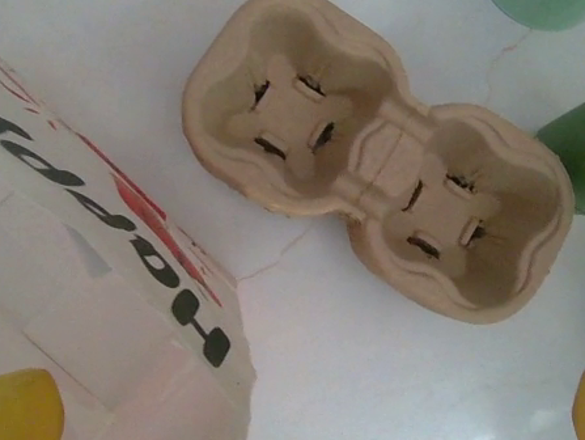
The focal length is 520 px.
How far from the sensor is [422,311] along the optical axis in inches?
13.53

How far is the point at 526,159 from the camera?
271mm

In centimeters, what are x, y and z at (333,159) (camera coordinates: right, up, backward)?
(2.2, 3.3, -27.9)

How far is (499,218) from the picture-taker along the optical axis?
0.304 m

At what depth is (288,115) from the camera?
30.0cm

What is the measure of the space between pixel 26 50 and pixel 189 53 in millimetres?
100

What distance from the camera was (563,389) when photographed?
1.155 feet

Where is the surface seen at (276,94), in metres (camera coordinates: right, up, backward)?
(-0.009, 0.073, -0.300)

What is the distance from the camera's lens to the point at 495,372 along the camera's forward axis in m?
0.348

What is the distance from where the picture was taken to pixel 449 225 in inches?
12.15

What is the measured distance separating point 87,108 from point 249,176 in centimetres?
13.7

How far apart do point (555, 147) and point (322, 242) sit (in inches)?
6.08

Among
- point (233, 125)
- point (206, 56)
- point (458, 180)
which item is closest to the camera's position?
point (206, 56)

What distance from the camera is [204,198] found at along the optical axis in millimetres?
330

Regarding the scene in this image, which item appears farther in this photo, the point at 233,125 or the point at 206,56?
the point at 233,125

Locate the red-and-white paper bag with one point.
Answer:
(20, 270)

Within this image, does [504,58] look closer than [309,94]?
No

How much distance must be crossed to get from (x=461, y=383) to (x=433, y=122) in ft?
0.599
